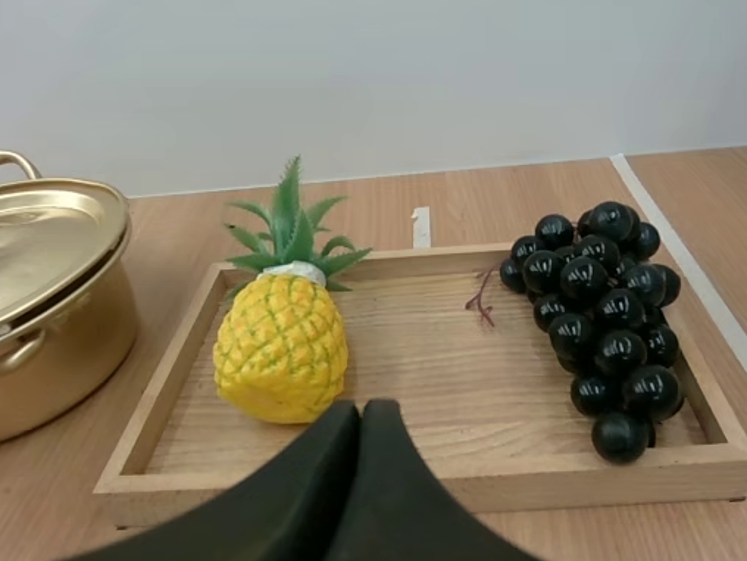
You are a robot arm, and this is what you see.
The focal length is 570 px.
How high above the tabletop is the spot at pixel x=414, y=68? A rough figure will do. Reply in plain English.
Relative to the tabletop, the height of the spot at pixel x=414, y=68 is 9 cm.
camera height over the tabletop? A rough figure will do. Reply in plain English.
The camera is 22 cm above the tabletop.
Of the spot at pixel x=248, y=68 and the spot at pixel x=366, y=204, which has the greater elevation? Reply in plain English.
The one that's higher is the spot at pixel x=248, y=68.
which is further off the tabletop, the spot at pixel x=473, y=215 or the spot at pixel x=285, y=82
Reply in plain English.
The one that's higher is the spot at pixel x=285, y=82.
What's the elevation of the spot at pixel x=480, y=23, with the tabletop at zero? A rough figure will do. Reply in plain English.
Relative to the tabletop, the height of the spot at pixel x=480, y=23 is 12 cm.
